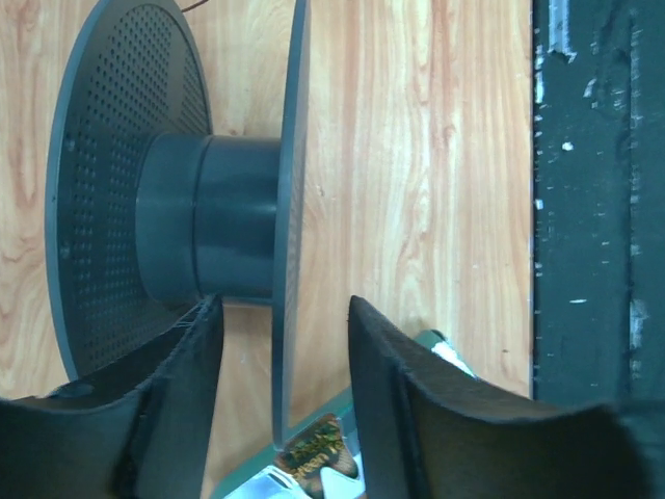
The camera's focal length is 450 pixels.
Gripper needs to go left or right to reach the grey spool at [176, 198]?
left
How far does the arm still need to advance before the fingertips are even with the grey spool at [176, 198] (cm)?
4.8
